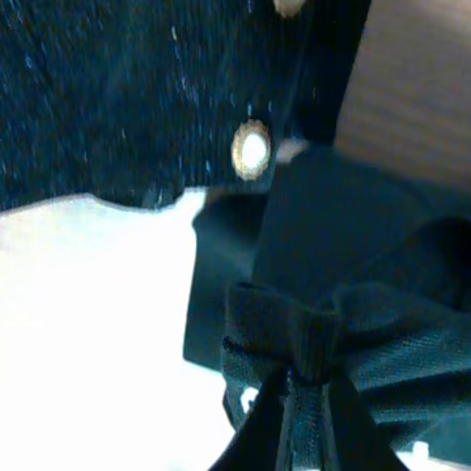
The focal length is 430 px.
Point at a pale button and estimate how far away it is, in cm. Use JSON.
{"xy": [251, 143], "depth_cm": 18.4}
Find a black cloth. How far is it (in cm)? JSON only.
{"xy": [83, 96], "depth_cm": 19.2}
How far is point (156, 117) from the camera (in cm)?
18.1
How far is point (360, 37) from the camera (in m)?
0.234
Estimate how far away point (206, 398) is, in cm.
30.4
